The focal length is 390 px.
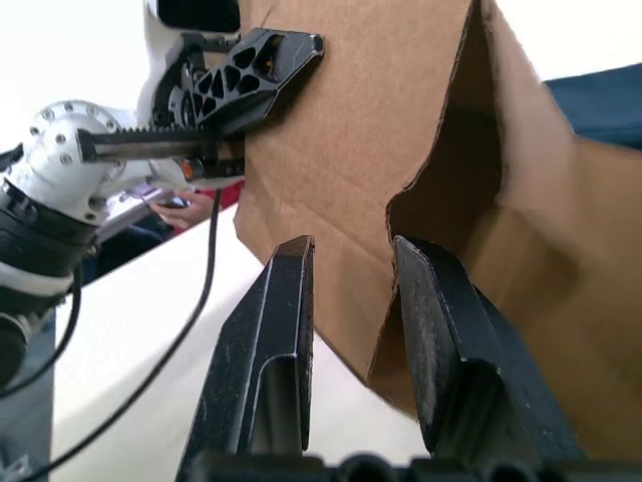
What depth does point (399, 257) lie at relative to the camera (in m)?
0.091

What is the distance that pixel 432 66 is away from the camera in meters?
0.082

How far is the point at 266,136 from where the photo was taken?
5.48 inches

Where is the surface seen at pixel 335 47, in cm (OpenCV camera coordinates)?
(0.4, -5.3, 10.8)

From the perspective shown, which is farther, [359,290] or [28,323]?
[28,323]

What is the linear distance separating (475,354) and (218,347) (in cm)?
4.1

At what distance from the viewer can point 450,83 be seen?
8.1 cm

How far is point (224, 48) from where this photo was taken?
16.5cm

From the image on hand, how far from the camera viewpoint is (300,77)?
0.115 metres

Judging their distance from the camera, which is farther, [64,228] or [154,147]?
[64,228]

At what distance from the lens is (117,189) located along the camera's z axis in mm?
226

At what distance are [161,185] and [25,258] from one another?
8.2cm

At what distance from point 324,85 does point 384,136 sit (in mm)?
29

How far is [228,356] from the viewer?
0.063m

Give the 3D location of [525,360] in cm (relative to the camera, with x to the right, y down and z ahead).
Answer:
(3.1, 1.9, 6.1)

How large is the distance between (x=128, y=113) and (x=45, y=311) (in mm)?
127

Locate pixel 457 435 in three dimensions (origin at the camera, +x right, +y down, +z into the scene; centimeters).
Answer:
(2.3, 3.3, 6.6)

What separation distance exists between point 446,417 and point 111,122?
222 millimetres

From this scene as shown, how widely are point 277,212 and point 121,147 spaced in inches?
2.43

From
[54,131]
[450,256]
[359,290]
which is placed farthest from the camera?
[54,131]

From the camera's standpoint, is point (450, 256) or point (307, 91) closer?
point (450, 256)

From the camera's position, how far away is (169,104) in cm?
16.7

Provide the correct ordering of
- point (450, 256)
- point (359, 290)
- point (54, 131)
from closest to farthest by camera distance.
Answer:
point (450, 256), point (359, 290), point (54, 131)
